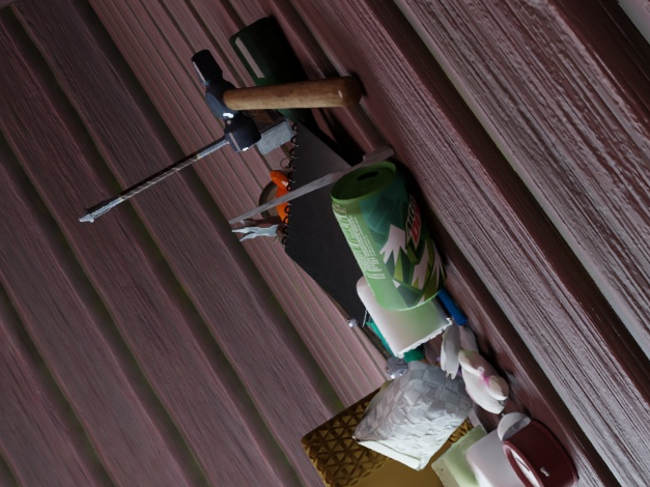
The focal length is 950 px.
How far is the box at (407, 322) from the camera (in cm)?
110.3
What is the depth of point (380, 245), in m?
0.96
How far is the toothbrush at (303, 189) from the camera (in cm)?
95.5
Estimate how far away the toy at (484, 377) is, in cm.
108.9
